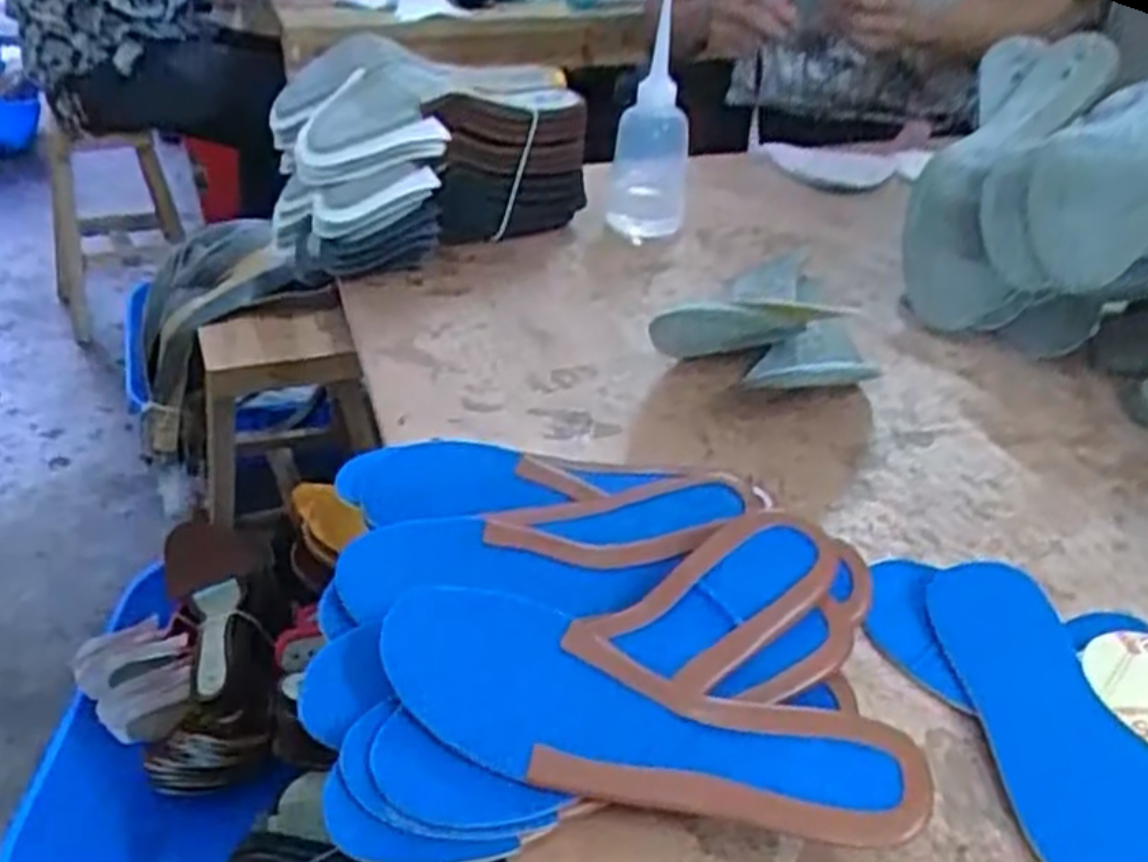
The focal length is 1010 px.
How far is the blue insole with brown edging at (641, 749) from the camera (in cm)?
39.5
